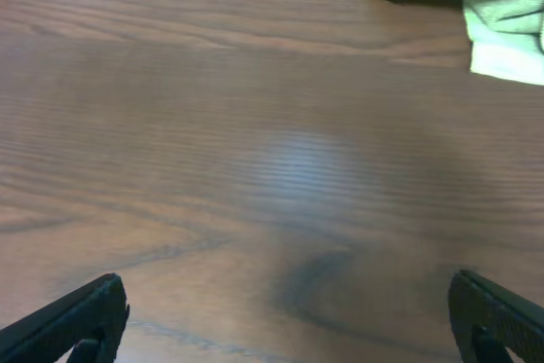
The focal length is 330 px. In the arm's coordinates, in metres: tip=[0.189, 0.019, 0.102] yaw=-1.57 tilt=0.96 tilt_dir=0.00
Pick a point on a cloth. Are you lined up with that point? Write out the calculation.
Cloth: pixel (541, 33)
Going straight down, the gripper lands at: (282, 336)
Gap right in the image ≈ 0.227 m
Gap up in the image ≈ 0.239 m
Image right, in the arm's axes = (cos(yaw), sin(yaw)) = (cos(-1.57), sin(-1.57)) = (0.001, -1.000)
Image up, in the arm's axes = (-sin(yaw), cos(yaw)) = (1.000, 0.001)
Move = gap right × image right + gap up × image up = 0.227 × (0.001, -1.000) + 0.239 × (1.000, 0.001) = (0.239, -0.227) m
Goal = tip + move = (0.189, 0.019) + (0.239, -0.227) = (0.428, -0.208) m
Length of the move = √(0.239² + (-0.227)²) = 0.330 m
Lined up (within 0.02 m)? 0.330 ≥ 0.02, so no
